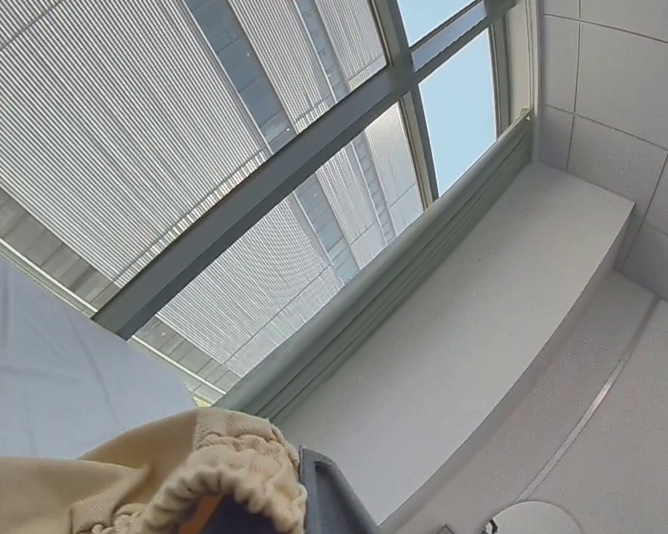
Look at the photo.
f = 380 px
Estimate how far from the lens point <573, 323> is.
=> It's 236.3 centimetres away.
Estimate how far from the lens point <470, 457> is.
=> It's 231.6 centimetres away.
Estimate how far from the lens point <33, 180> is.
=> It's 91.0 centimetres away.
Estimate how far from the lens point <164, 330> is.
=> It's 143.5 centimetres away.
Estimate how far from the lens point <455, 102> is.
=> It's 205.8 centimetres away.
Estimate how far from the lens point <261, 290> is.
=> It's 169.2 centimetres away.
